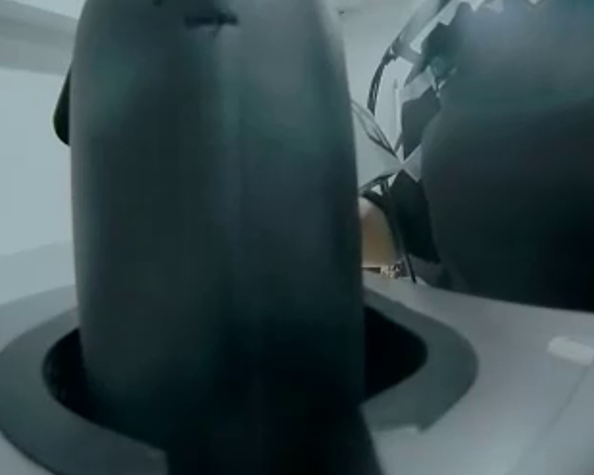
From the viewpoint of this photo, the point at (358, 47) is 3603 millimetres away.
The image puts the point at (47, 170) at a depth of 725 millimetres.
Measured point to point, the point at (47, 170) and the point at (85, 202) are 1013 millimetres apart.
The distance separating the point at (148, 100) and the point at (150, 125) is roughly 6 millimetres.
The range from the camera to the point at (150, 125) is 60 millimetres.
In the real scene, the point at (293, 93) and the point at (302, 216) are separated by 32 millimetres, point to point.
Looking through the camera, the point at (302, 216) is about 75 millimetres away.
